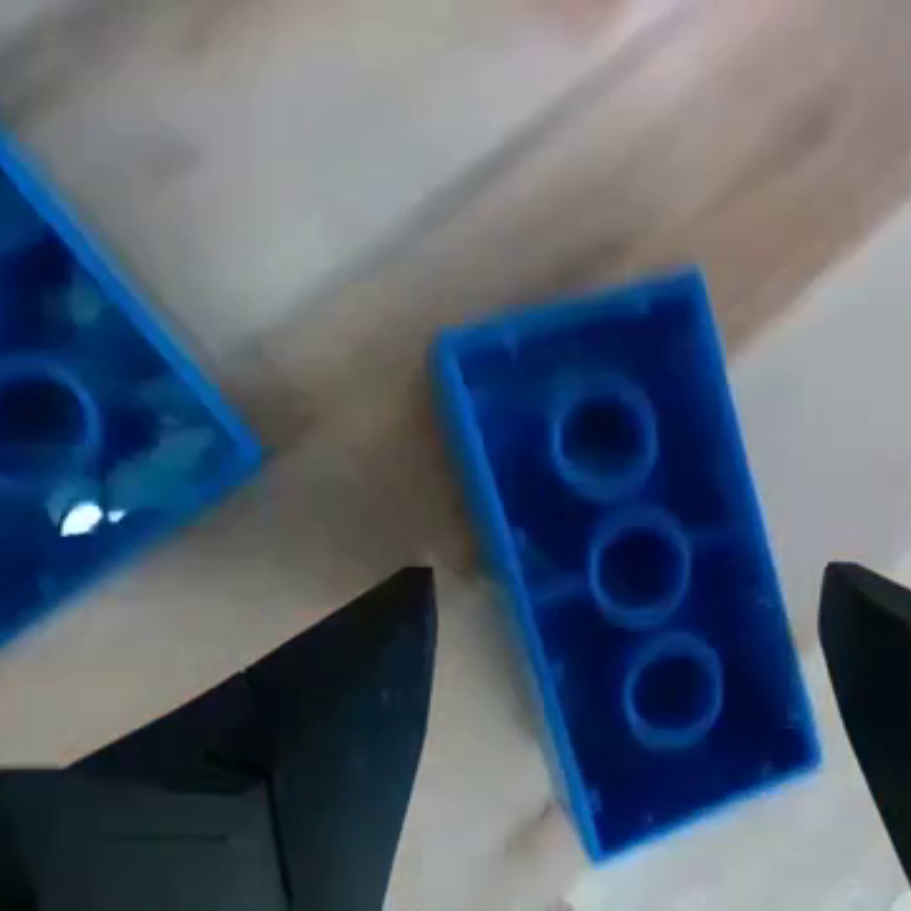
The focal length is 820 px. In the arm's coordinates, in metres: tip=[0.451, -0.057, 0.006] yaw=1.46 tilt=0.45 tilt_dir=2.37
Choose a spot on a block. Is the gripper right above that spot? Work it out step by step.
Block: at (585, 413)
Spot straight below the gripper: (639, 597)
Offset right in the image ≈ -0.010 m
Offset up in the image ≈ 0.024 m
Image right, in the arm's axes = (cos(yaw), sin(yaw)) = (cos(1.46), sin(1.46)) = (0.111, 0.994)
Image up, in the arm's axes = (-sin(yaw), cos(yaw)) = (-0.994, 0.111)
Move = offset right * image right + offset up * image up = -0.010 * (0.111, 0.994) + 0.024 * (-0.994, 0.111) = (-0.025, -0.007) m
Target = tip + move = (0.451, -0.057) + (-0.025, -0.007) = (0.426, -0.064) m
Length of the move = sqrt((-0.025)^2 + (-0.007)^2) = 0.026 m
Lined up (within 0.02 m)? 0.026 >= 0.02, so no
